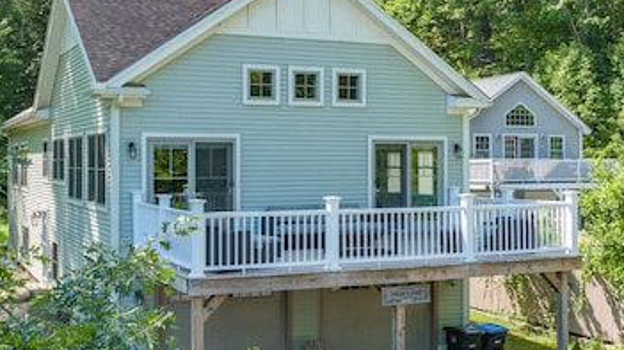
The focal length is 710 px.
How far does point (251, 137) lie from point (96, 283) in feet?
27.2

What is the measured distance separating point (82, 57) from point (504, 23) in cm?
3178

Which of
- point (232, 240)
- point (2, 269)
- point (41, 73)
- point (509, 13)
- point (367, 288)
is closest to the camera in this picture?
point (2, 269)

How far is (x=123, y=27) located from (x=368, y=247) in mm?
6314

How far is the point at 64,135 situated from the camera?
1433 cm

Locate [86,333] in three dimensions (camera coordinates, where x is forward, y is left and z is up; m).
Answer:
(3.04, 0.99, -0.70)

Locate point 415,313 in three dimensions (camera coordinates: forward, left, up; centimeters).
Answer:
(1320, -184, -251)

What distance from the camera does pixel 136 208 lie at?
10.8 metres

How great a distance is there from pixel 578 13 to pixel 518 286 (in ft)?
88.3

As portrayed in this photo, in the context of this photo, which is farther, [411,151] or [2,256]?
[411,151]

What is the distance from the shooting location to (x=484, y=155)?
3107cm

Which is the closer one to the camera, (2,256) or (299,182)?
(2,256)

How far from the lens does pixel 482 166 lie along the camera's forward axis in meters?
28.2

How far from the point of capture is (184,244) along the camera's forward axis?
9517 mm

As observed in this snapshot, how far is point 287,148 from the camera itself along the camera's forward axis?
12.1 metres

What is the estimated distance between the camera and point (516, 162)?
28.5m

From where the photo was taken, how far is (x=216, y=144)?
1164 cm

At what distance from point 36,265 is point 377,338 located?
10692mm

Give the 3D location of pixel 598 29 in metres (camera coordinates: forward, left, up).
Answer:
(39.32, -15.09, 7.79)

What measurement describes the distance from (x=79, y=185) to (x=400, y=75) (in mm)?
6463

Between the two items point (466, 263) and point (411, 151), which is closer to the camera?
point (466, 263)

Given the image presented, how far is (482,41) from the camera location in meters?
43.3

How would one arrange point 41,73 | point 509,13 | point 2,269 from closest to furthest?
point 2,269
point 41,73
point 509,13
